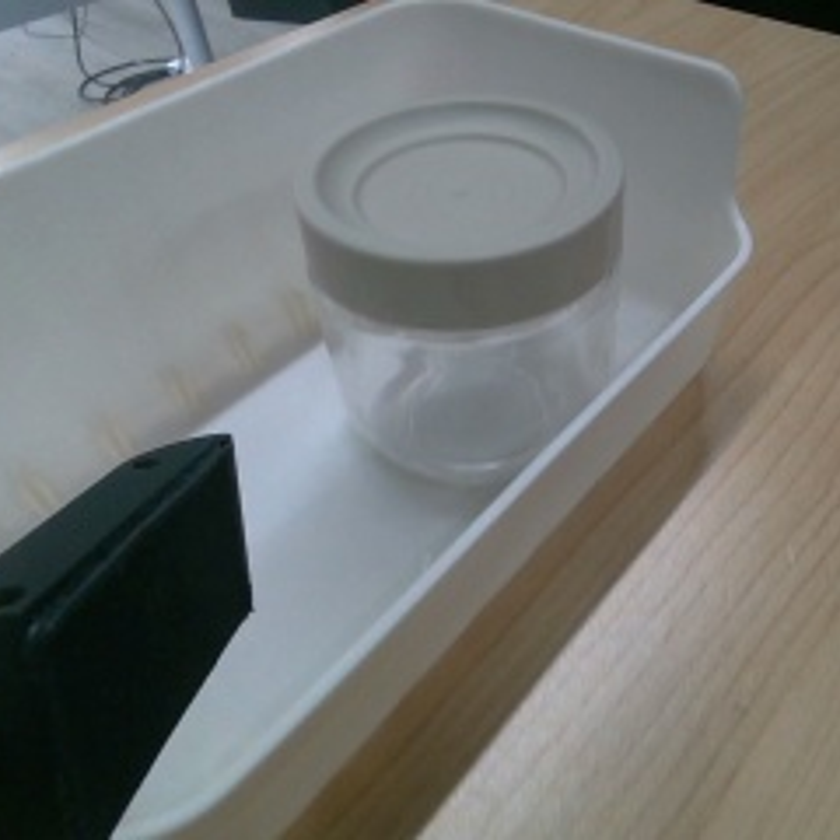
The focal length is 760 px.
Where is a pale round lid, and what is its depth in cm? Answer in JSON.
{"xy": [460, 197], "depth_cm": 18.4}
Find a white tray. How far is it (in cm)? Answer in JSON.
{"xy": [47, 320], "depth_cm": 20.3}
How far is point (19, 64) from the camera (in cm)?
192.9
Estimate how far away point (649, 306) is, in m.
0.273
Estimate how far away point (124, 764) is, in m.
0.069
